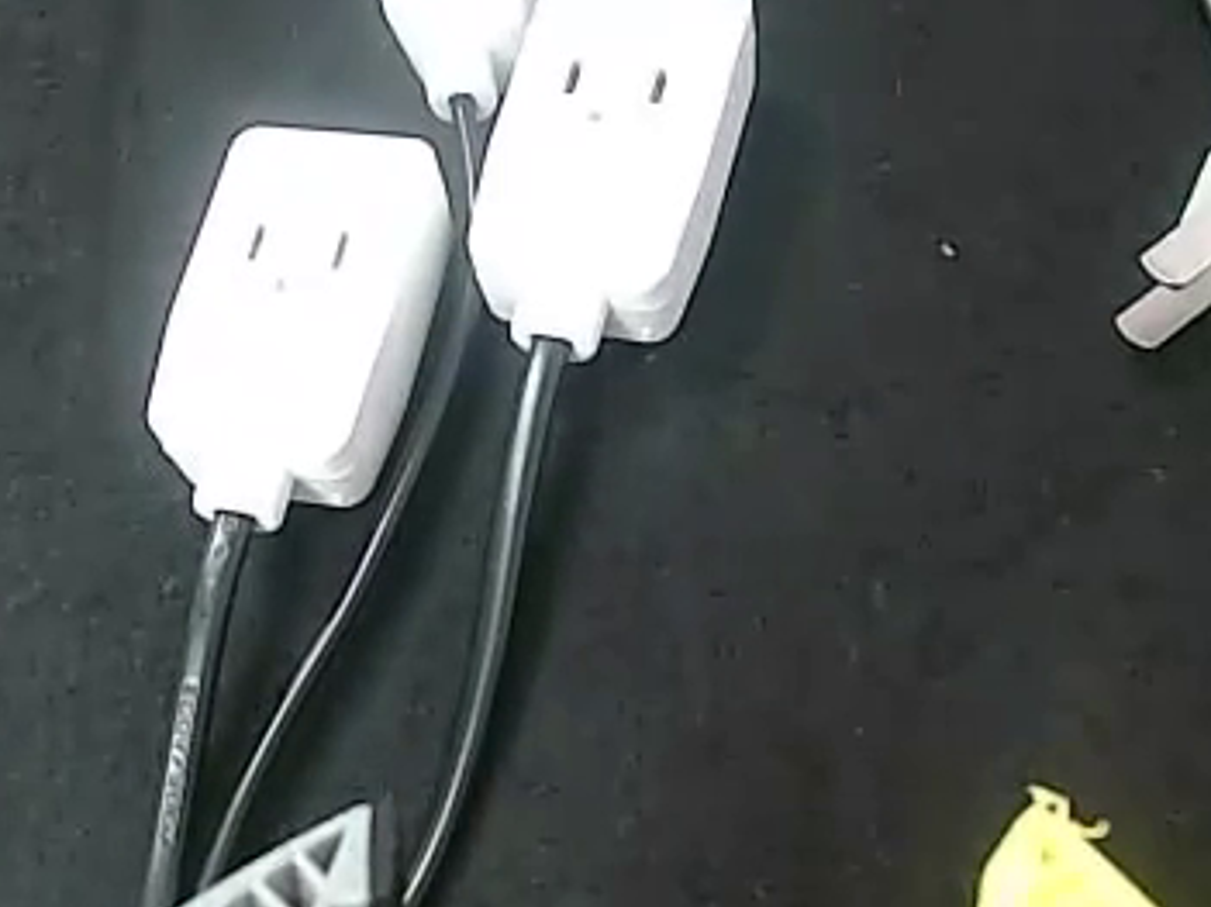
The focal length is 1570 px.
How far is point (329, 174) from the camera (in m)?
0.207
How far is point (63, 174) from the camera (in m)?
0.239
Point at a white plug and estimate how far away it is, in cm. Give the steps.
Position in the image: (301, 315)
Edge pixels: (242, 512), (353, 135)
Span in the image = sqrt((353 - 242)^2 + (512 - 135)^2) = 393 px
Actual span: about 5.3 cm
Depth = focal length * actual span / span in the image = 1570 * 5.3 / 393 = 21.2 cm
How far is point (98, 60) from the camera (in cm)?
24.7
